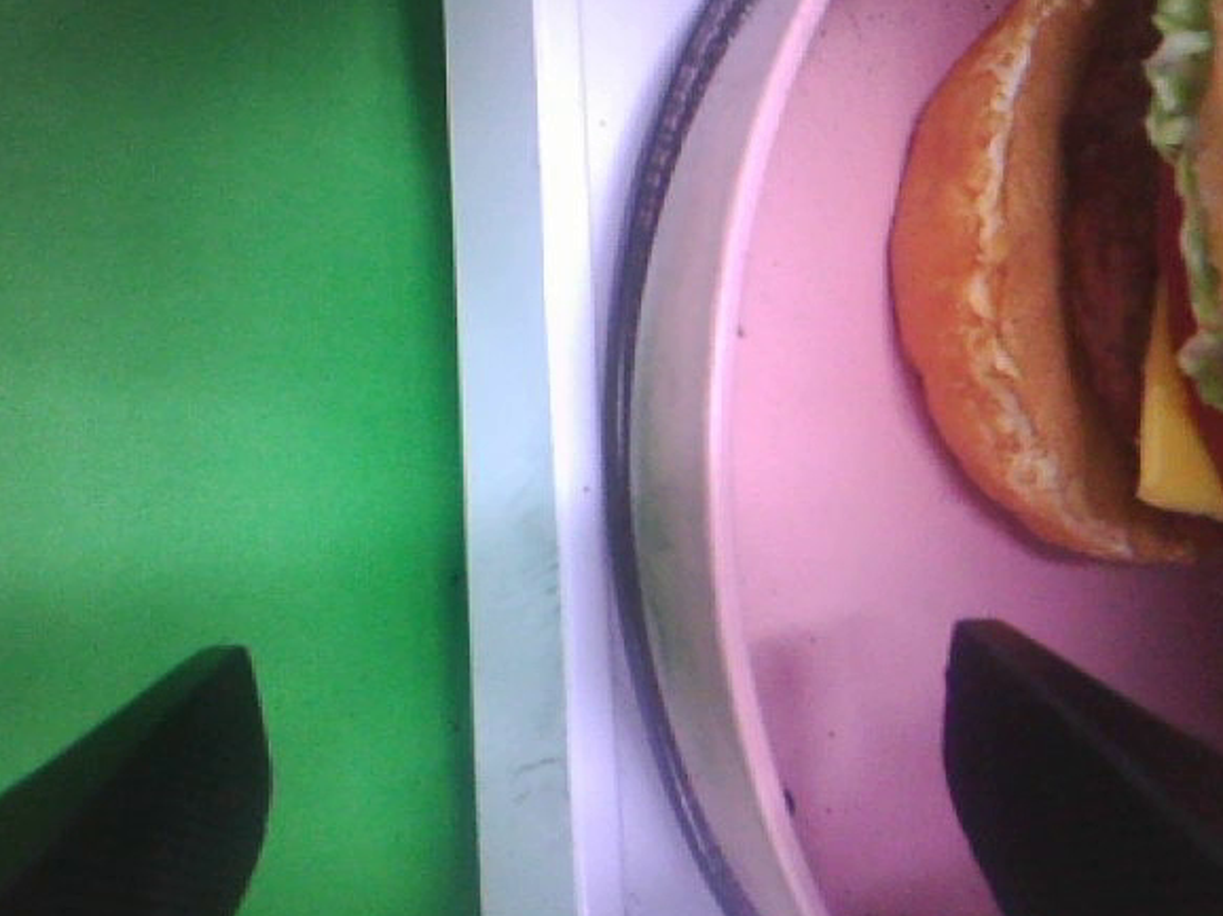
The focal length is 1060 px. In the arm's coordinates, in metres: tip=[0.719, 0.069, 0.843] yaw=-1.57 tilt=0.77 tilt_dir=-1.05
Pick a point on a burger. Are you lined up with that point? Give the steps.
Burger: pixel (1054, 280)
Spot straight below the gripper: (316, 667)
Offset right in the image ≈ 0.087 m
Offset up in the image ≈ 0.063 m
Image right, in the arm's axes = (cos(yaw), sin(yaw)) = (cos(-1.57), sin(-1.57)) = (0.001, -1.000)
Image up, in the arm's axes = (-sin(yaw), cos(yaw)) = (1.000, 0.001)
Move = offset right × image right + offset up × image up = 0.087 × (0.001, -1.000) + 0.063 × (1.000, 0.001) = (0.063, -0.087) m
Goal = tip + move = (0.719, 0.069) + (0.063, -0.087) = (0.782, -0.018) m
Length of the move = √(0.063² + (-0.087)²) = 0.107 m
Lined up (within 0.02 m)? 0.107 ≥ 0.02, so no
